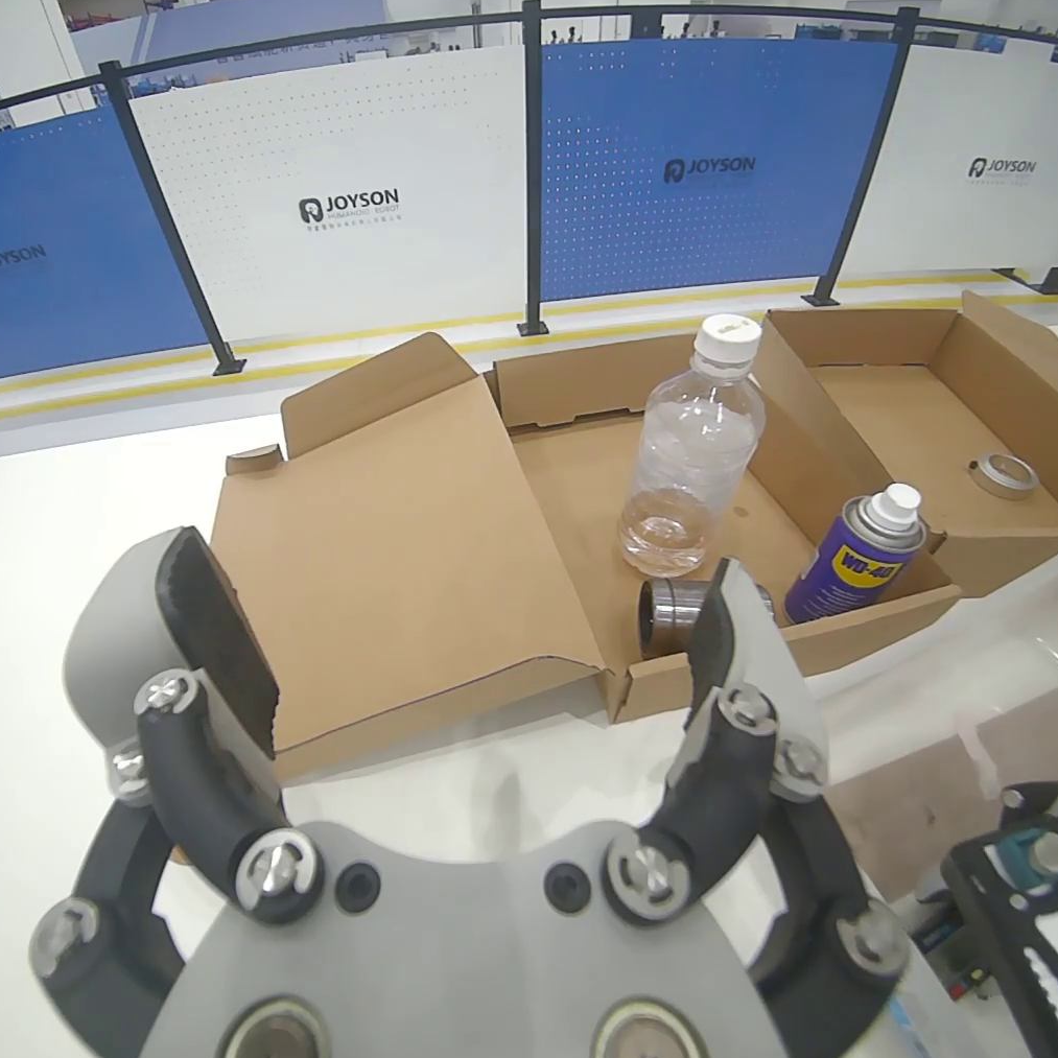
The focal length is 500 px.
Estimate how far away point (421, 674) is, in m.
0.28
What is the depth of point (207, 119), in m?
1.68
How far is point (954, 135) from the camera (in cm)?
180.3
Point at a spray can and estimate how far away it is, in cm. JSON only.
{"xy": [877, 534], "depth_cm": 26.4}
